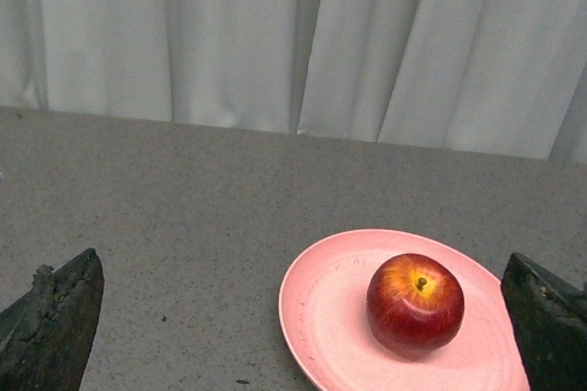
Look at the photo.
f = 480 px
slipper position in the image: Not in frame.
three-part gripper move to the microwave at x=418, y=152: No microwave in view.
